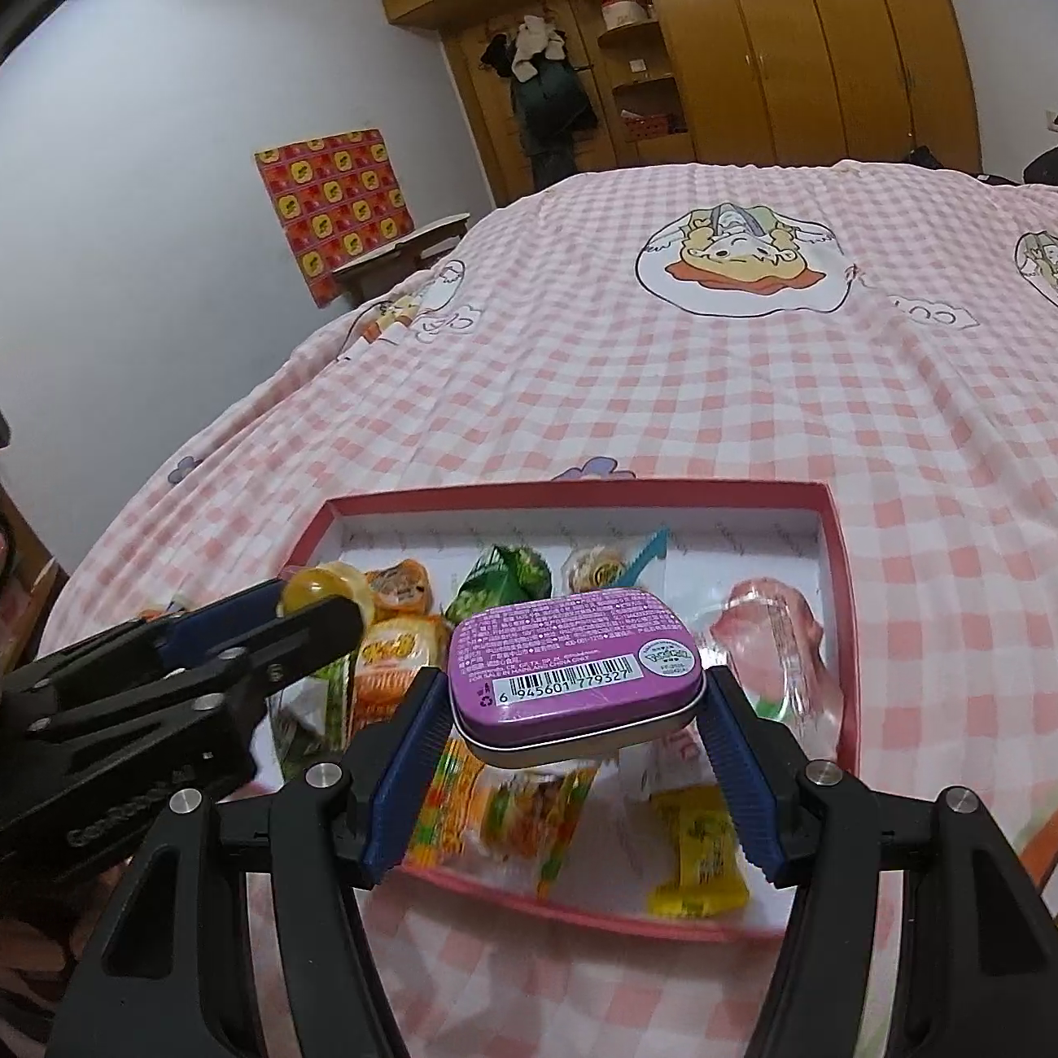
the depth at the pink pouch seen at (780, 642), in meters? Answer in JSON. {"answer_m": 0.153}
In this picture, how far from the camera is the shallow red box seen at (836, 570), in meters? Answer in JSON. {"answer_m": 0.174}
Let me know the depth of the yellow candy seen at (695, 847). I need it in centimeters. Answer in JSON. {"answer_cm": 12.9}
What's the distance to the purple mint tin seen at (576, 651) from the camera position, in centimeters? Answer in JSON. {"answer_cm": 11.1}
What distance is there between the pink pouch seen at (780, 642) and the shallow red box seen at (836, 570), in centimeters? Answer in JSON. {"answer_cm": 4.5}
